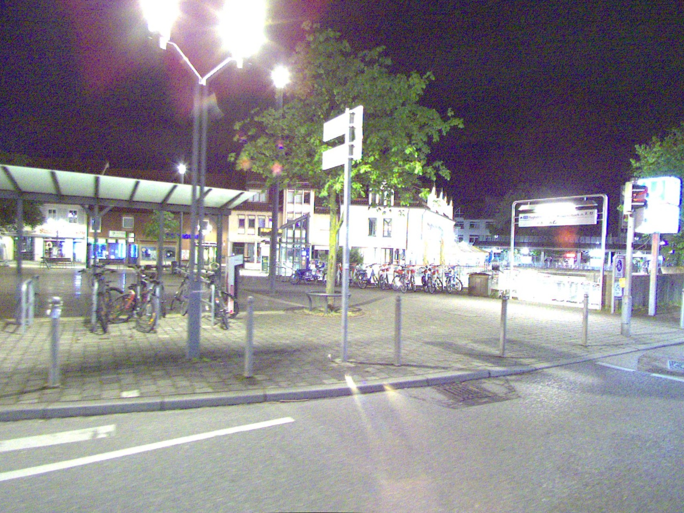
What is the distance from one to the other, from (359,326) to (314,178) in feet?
16.1

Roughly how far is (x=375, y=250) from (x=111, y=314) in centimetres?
4048

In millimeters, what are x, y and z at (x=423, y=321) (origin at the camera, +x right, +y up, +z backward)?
(1791, -1380, -9395)

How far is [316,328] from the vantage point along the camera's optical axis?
7840 mm

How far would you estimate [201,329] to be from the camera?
24.1 ft

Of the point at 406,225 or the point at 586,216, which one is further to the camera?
the point at 406,225

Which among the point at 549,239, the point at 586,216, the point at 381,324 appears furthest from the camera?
the point at 549,239

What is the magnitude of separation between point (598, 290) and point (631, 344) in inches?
256

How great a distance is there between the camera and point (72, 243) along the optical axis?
4429 centimetres

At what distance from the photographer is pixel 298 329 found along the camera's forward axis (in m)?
7.69

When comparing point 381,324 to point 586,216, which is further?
point 586,216

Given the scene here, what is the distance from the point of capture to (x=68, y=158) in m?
47.4

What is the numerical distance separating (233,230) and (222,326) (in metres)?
39.9

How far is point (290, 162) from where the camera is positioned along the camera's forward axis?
1053cm

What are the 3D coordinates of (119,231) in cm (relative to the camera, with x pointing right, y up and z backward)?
(-2416, 260, -4447)

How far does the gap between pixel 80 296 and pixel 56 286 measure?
4.30 metres

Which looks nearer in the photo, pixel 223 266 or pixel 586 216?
pixel 223 266

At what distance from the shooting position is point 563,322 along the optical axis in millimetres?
9950

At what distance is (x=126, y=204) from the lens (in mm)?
8141

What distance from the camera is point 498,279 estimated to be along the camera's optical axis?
16.2m

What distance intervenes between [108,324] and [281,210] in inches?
1563

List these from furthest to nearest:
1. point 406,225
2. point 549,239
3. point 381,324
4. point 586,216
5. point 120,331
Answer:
point 549,239 > point 406,225 > point 586,216 > point 381,324 > point 120,331

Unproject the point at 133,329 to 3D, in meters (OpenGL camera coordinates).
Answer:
(-3.52, -1.19, -6.89)
